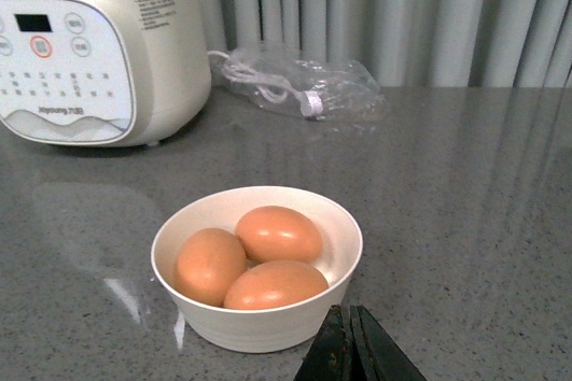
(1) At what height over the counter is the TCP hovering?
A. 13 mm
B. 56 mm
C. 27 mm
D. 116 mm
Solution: D
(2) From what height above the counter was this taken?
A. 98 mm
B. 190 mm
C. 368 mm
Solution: B
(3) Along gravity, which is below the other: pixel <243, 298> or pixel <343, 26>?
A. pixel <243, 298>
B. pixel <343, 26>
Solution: A
